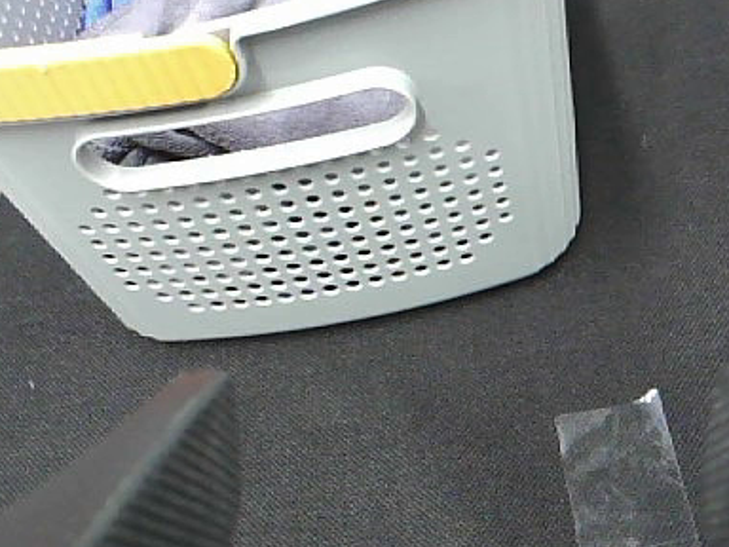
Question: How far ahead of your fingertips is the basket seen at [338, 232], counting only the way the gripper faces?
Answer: It's 10.0 inches.

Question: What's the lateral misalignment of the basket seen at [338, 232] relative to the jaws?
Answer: Estimate: 2.0 inches left.

